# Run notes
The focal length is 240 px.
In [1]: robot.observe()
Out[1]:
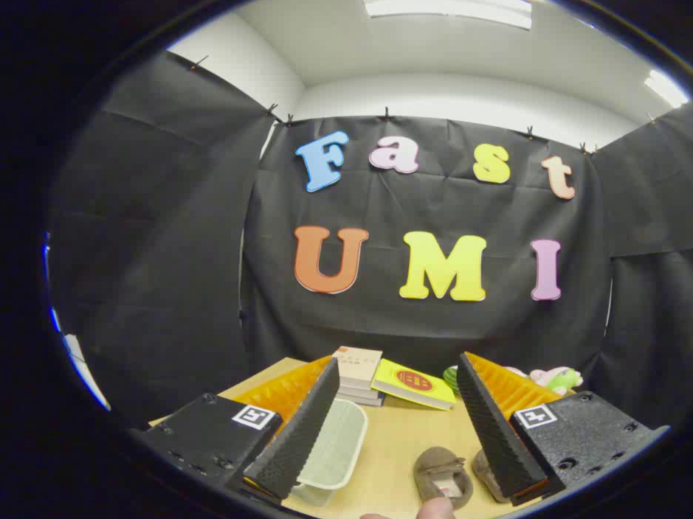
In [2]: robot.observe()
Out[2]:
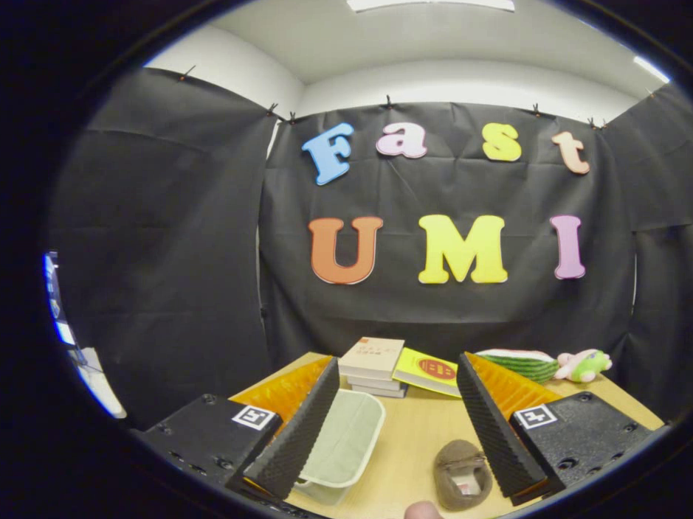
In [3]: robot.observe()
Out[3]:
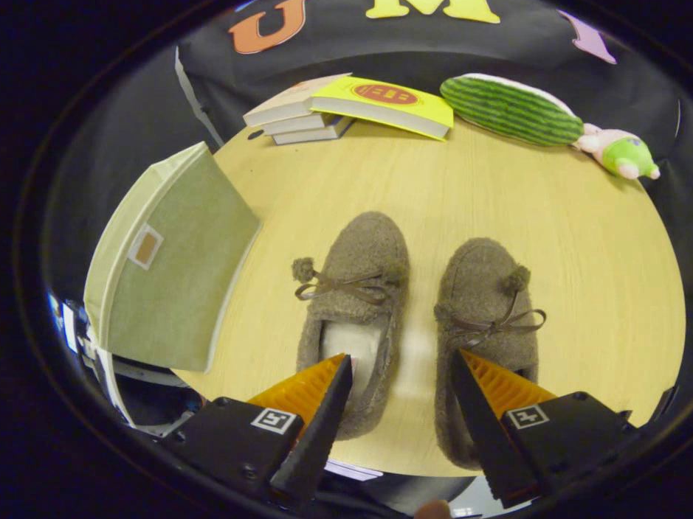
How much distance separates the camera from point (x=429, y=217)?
28.4 cm
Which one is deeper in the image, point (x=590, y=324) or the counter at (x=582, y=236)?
The counter at (x=582, y=236)
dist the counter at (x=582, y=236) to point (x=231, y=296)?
49.0 cm
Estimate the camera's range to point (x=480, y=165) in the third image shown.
31.4 cm
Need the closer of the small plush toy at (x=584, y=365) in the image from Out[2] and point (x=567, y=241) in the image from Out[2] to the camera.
The small plush toy at (x=584, y=365) in the image from Out[2]
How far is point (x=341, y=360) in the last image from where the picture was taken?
14.1 cm
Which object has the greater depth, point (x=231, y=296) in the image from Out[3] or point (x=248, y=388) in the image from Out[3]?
Point (x=231, y=296) in the image from Out[3]
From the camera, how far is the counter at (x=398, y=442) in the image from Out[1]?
40.8 cm
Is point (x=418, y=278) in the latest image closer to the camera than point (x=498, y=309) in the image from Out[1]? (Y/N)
Y
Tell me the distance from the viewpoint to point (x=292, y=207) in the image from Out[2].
114.8 cm
